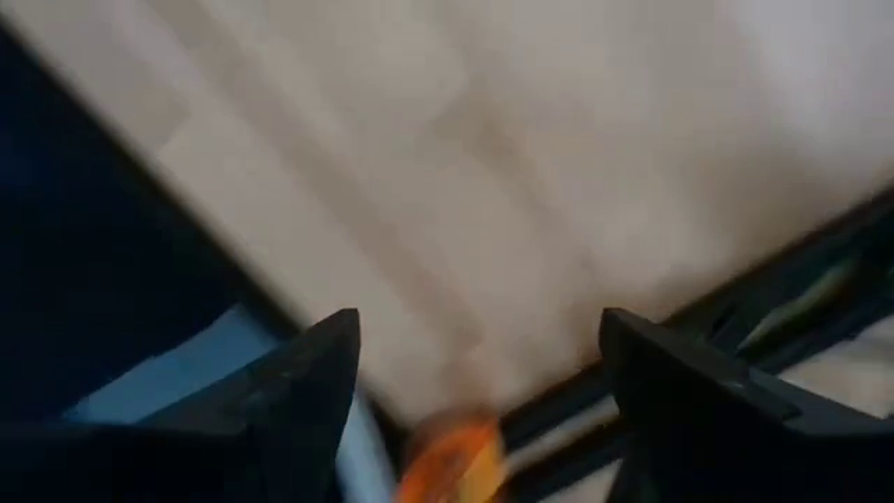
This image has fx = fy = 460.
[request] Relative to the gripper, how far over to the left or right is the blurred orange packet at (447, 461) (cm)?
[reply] Roughly 1.1 cm left for the blurred orange packet at (447, 461).
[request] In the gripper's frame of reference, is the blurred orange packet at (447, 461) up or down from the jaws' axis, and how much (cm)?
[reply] The TCP, moving up or down in the tool frame to center on the blurred orange packet at (447, 461), needs to go 19.0 cm down.
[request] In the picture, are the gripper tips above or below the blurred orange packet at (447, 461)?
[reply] The gripper tips appear above the blurred orange packet at (447, 461) in the picture.
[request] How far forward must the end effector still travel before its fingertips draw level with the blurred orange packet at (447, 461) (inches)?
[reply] About 5.8 in, forward only.
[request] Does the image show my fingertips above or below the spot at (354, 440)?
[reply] The fingertips appear above the spot at (354, 440) in the image.
